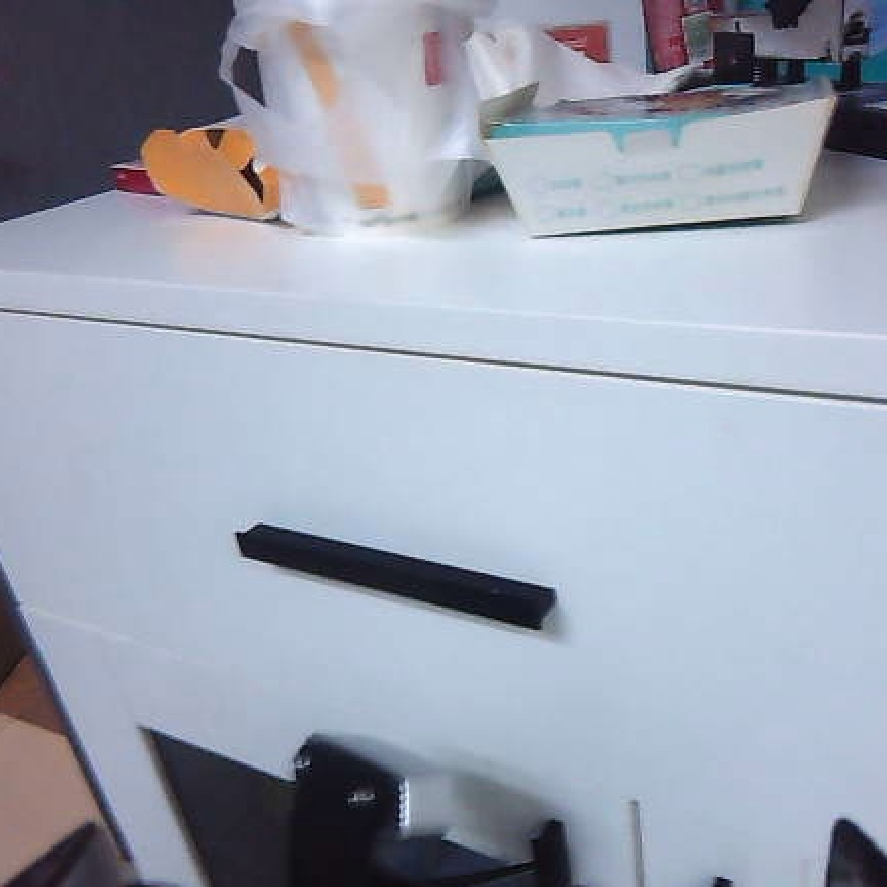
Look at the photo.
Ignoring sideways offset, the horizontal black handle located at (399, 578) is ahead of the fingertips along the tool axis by 8.8 in.
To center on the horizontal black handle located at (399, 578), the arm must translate left.
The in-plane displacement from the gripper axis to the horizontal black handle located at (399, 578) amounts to 2.1 in left and 5.4 in down.
